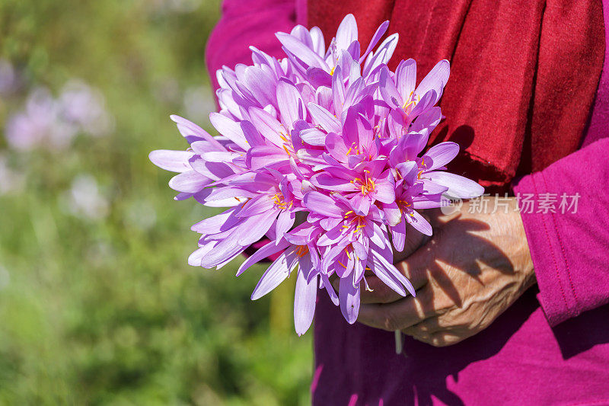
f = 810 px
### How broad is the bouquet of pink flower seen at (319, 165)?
7.3 in

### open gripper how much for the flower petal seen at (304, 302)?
0.5 in

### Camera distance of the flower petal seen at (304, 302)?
19.7 in

